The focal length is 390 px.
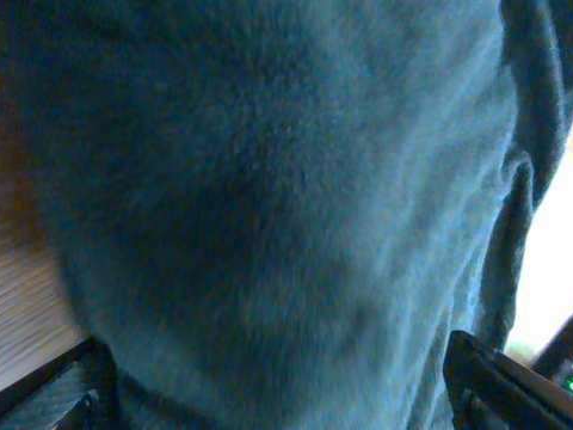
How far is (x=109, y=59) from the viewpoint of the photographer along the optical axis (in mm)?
88

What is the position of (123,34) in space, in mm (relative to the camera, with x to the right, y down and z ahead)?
(-37, -41, 88)

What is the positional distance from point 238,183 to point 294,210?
0.021 meters

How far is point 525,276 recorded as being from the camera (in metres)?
0.327

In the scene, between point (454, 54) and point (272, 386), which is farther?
point (454, 54)

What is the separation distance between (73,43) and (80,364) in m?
0.070

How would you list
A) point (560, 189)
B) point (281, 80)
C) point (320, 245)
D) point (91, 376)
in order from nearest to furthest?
point (91, 376), point (281, 80), point (320, 245), point (560, 189)

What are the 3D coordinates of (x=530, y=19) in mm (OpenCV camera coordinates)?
(123, -99, 195)

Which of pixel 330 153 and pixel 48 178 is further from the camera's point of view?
pixel 330 153

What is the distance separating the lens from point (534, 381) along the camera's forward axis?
68 millimetres

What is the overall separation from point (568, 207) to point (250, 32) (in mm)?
358

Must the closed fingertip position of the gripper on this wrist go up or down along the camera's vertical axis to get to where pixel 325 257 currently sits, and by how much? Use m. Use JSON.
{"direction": "up", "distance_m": 0.020}

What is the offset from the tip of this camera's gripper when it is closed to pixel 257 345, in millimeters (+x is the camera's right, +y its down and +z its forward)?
(-7, 6, 22)

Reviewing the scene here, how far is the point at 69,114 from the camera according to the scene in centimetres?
9.0

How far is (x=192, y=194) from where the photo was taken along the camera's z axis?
101mm

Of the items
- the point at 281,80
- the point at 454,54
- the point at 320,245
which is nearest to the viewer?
the point at 281,80

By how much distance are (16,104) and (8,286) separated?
0.150ft

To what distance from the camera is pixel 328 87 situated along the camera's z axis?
0.117m

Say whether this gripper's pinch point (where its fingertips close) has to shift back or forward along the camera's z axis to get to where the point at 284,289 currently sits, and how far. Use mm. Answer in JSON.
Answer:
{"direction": "forward", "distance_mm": 24}

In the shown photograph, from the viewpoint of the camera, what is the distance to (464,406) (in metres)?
0.086

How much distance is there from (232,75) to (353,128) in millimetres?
48

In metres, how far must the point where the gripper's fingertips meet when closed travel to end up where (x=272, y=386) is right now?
0.033

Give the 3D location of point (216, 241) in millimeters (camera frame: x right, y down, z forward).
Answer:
(-19, 7, 106)

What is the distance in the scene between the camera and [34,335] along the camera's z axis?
10.5 centimetres

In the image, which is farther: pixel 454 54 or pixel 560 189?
pixel 560 189

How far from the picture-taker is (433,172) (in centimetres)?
17.4

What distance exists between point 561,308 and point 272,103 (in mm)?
469
